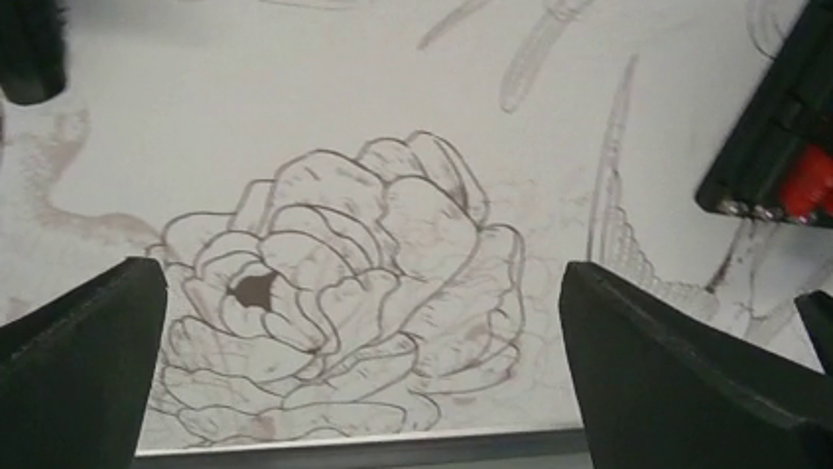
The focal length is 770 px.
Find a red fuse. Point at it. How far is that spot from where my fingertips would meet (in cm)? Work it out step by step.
Where the fingertips would meet: pixel (336, 275), depth: about 15.0 cm
Red fuse: pixel (812, 178), depth: about 22.6 cm
Ahead = object depth - fingertip depth = 22.6 - 15.0 = 7.6 cm
Right of the fingertips: about 13.7 cm
Down from the fingertips: about -1.9 cm
Total distance = sqrt(ahead^2 + right^2 + down^2) = sqrt(7.6^2 + 13.7^2 + (-1.9)^2) = 15.8 cm
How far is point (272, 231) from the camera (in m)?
0.224
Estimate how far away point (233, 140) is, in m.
0.205
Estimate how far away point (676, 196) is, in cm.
25.3
